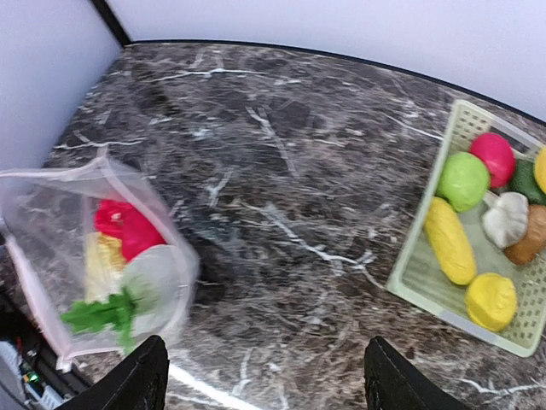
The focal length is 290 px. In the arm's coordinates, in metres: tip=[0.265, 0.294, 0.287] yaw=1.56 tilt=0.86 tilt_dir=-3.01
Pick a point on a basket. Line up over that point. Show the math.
Basket: pixel (418, 281)
Spot straight below the gripper: (301, 332)
Gap right in the picture: about 0.155 m
Gap up in the picture: about 0.054 m
Picture right, in the arm's axes = (cos(yaw), sin(yaw)) = (cos(1.56), sin(1.56)) = (0.011, 1.000)
Picture up, in the arm's axes = (-sin(yaw), cos(yaw)) = (-1.000, 0.011)
Move = gap right * picture right + gap up * picture up = 0.155 * (0.011, 1.000) + 0.054 * (-1.000, 0.011) = (-0.052, 0.156) m
New position = tip + move = (0.265, 0.294) + (-0.052, 0.156) = (0.213, 0.450) m
Length of the move = sqrt((-0.052)^2 + 0.156^2) = 0.164 m
Lined up already (within 0.02 m)? 0.164 >= 0.02, so no
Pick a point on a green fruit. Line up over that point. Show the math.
Green fruit: pixel (465, 178)
Spot straight below the gripper: (301, 332)
Gap right in the picture: about 0.219 m
Gap up in the picture: about 0.162 m
Picture right, in the arm's axes = (cos(yaw), sin(yaw)) = (cos(1.56), sin(1.56)) = (0.011, 1.000)
Picture up, in the arm's axes = (-sin(yaw), cos(yaw)) = (-1.000, 0.011)
Move = gap right * picture right + gap up * picture up = 0.219 * (0.011, 1.000) + 0.162 * (-1.000, 0.011) = (-0.160, 0.221) m
New position = tip + move = (0.265, 0.294) + (-0.160, 0.221) = (0.105, 0.515) m
Length of the move = sqrt((-0.160)^2 + 0.221^2) = 0.273 m
Lined up already (within 0.02 m)? 0.273 >= 0.02, so no
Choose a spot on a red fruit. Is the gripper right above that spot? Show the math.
Red fruit: pixel (490, 147)
Spot straight below the gripper: (301, 332)
Gap right in the picture: about 0.283 m
Gap up in the picture: about 0.211 m
Picture right, in the arm's axes = (cos(yaw), sin(yaw)) = (cos(1.56), sin(1.56)) = (0.011, 1.000)
Picture up, in the arm's axes = (-sin(yaw), cos(yaw)) = (-1.000, 0.011)
Move = gap right * picture right + gap up * picture up = 0.283 * (0.011, 1.000) + 0.211 * (-1.000, 0.011) = (-0.208, 0.285) m
New position = tip + move = (0.265, 0.294) + (-0.208, 0.285) = (0.057, 0.579) m
Length of the move = sqrt((-0.208)^2 + 0.285^2) = 0.353 m
Lined up (within 0.02 m)? 0.353 >= 0.02, so no
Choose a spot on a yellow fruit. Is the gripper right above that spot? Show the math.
Yellow fruit: pixel (448, 239)
Spot straight below the gripper: (301, 332)
Gap right in the picture: about 0.189 m
Gap up in the picture: about 0.095 m
Picture right, in the arm's axes = (cos(yaw), sin(yaw)) = (cos(1.56), sin(1.56)) = (0.011, 1.000)
Picture up, in the arm's axes = (-sin(yaw), cos(yaw)) = (-1.000, 0.011)
Move = gap right * picture right + gap up * picture up = 0.189 * (0.011, 1.000) + 0.095 * (-1.000, 0.011) = (-0.093, 0.190) m
New position = tip + move = (0.265, 0.294) + (-0.093, 0.190) = (0.172, 0.484) m
Length of the move = sqrt((-0.093)^2 + 0.190^2) = 0.212 m
Lined up (within 0.02 m)? 0.212 >= 0.02, so no
